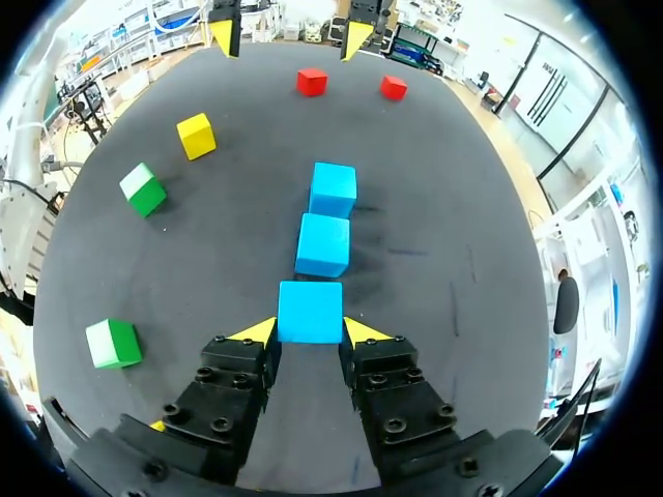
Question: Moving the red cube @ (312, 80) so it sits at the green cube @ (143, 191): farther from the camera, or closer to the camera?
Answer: closer

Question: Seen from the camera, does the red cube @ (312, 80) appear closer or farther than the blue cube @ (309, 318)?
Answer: farther

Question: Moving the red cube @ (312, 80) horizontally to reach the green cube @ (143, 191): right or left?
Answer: left

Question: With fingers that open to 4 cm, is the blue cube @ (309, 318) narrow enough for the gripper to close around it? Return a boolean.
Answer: true

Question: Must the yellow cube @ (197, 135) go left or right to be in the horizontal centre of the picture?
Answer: right

